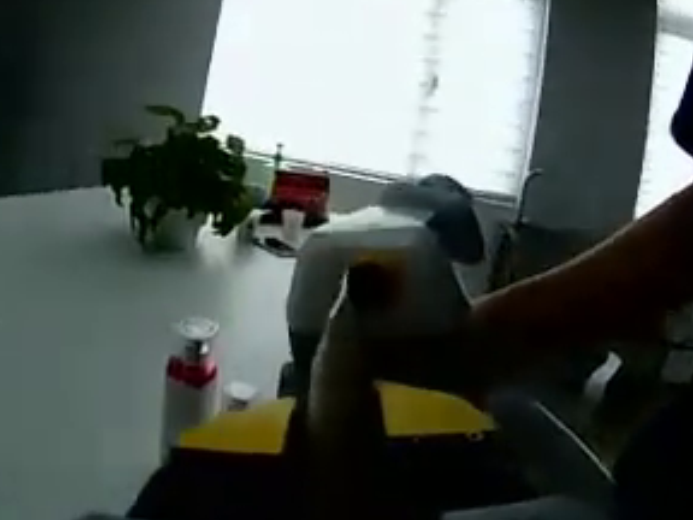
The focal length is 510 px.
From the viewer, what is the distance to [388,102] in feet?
8.423

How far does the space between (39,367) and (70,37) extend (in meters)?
2.861

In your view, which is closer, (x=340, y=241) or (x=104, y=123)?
(x=340, y=241)

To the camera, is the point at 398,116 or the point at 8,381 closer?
the point at 8,381

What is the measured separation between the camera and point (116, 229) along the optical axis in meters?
1.230

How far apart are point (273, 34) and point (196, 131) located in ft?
5.343

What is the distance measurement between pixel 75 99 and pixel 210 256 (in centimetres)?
217.2

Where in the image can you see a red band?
(191, 381)

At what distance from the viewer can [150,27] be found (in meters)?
2.542

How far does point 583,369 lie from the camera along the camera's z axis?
161.4cm

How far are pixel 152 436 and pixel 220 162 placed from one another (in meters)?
0.798

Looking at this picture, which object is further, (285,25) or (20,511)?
(285,25)

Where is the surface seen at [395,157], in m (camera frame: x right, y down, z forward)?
(0.262, -0.531, 2.618)

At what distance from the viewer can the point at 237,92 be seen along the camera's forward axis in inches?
104.18

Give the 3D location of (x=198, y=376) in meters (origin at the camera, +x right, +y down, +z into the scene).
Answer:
(-0.123, 0.104, 0.416)

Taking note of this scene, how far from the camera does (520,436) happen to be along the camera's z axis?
0.404 metres

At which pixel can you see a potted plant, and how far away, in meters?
(176, 172), 1.092 meters

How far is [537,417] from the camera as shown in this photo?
404mm

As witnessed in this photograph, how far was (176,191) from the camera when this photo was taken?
108.8 centimetres
